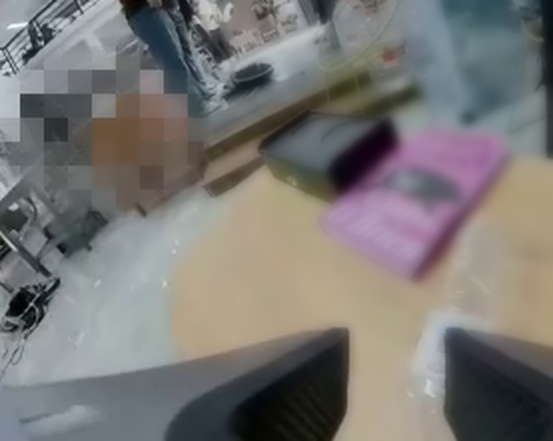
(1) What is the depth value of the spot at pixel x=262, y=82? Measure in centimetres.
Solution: 243.4
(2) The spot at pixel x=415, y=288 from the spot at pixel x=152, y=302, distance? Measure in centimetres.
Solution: 144.8
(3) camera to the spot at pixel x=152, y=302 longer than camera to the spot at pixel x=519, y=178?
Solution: yes
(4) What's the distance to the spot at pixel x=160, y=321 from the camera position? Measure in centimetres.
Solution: 135.3
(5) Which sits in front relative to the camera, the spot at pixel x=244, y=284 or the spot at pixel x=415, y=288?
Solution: spot at pixel x=415, y=288
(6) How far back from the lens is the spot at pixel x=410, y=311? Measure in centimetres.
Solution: 27.9
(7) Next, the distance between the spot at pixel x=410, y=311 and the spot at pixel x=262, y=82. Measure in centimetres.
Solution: 248.9
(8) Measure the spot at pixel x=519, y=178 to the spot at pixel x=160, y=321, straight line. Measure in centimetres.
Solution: 141.4
